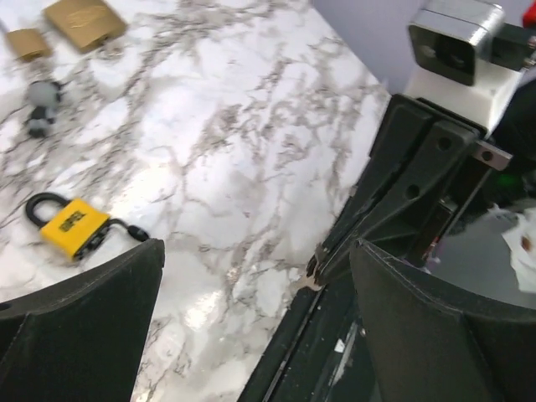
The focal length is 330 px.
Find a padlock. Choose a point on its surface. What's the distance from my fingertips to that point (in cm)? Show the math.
Where the fingertips would meet: at (256, 246), depth: about 14.9 cm
Padlock: at (77, 230), depth: about 27.8 cm
Ahead = object depth - fingertip depth = 27.8 - 14.9 = 12.9 cm
Right of the fingertips: about -15.8 cm
Down from the fingertips: about 0.3 cm
Distance = sqrt(ahead^2 + right^2 + down^2) = sqrt(12.9^2 + (-15.8)^2 + 0.3^2) = 20.4 cm
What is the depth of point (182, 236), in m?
0.351
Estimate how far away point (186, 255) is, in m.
0.347
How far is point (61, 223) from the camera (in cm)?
27.5
